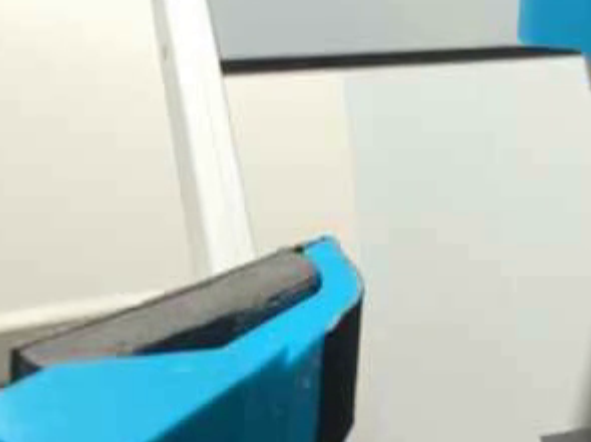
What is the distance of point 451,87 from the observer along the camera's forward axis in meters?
0.626

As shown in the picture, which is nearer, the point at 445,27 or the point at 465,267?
the point at 445,27

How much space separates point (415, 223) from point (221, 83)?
1.100 ft

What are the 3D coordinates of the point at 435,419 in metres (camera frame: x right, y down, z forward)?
(0.103, 0.146, 0.677)

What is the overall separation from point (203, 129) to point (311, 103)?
1.802ft

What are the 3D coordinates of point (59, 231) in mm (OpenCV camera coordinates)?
(-229, 10, 837)

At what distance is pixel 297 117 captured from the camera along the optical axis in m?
0.891

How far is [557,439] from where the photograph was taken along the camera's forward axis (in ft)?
1.811

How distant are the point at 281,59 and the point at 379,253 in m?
0.345

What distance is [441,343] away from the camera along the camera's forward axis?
0.667 metres

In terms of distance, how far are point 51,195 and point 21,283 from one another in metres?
0.088

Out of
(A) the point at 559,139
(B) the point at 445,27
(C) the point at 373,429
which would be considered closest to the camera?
(B) the point at 445,27

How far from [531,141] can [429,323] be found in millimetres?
168

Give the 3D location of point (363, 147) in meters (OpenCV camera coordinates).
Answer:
(0.055, -0.060, 0.710)

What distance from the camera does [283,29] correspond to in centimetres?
38.8

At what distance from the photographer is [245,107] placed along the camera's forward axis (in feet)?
2.865

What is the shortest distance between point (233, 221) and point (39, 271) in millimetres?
532

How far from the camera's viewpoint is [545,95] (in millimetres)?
564

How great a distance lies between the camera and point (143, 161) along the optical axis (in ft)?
2.842

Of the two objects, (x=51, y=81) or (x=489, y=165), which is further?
(x=51, y=81)

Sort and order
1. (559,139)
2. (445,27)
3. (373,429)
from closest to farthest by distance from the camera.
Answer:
(445,27)
(559,139)
(373,429)

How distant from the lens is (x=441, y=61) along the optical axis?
0.425m
